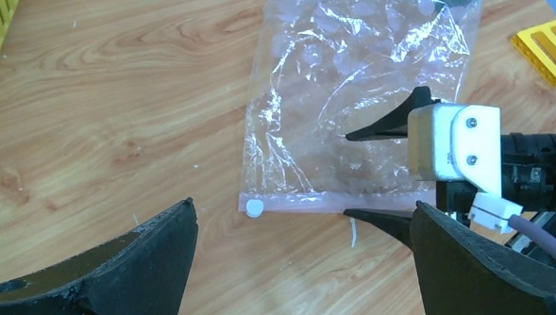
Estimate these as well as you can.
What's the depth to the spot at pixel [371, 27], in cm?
46.9 cm
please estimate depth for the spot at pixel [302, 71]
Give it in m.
0.445 m
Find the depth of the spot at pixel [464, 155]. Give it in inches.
8.1 in
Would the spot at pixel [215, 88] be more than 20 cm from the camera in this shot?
Yes
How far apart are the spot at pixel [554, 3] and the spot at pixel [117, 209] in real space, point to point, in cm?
79.3 cm
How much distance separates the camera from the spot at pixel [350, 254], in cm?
38.6 cm
